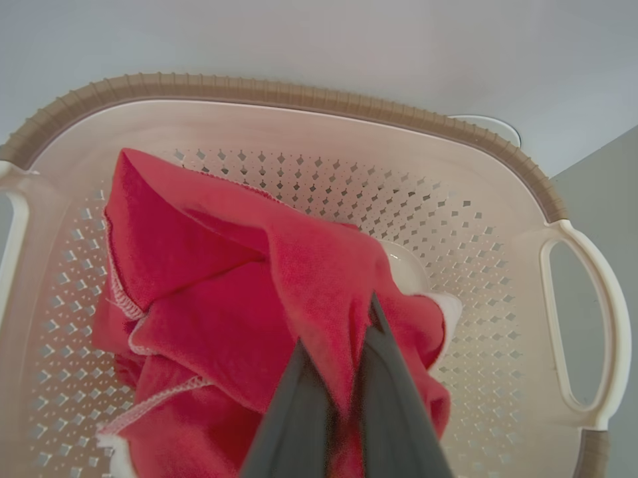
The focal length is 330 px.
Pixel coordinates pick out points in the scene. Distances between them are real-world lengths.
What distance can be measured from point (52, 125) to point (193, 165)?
0.237 feet

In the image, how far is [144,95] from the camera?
7.06 inches

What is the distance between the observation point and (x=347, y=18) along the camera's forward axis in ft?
0.489

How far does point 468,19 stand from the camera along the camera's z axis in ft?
0.474

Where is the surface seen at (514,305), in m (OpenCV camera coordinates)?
(0.107, 0.037, 0.171)

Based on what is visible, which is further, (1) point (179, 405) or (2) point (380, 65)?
(2) point (380, 65)

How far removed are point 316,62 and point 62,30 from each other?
127 millimetres

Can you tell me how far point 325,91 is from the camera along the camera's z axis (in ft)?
0.635

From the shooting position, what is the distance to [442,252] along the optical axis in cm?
21.9

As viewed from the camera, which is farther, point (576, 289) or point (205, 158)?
point (576, 289)

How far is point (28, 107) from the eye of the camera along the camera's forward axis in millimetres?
224

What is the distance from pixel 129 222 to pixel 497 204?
0.626 ft

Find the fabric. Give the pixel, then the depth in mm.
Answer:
[220,279], 149 mm

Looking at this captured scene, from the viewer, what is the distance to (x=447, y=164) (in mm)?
197

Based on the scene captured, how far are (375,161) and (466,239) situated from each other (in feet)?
0.255

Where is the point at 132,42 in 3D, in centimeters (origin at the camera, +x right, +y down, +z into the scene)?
(-9.6, -10.1, 16.9)

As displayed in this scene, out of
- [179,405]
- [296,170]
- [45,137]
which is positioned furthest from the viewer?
[296,170]

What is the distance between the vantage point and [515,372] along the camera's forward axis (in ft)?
0.543
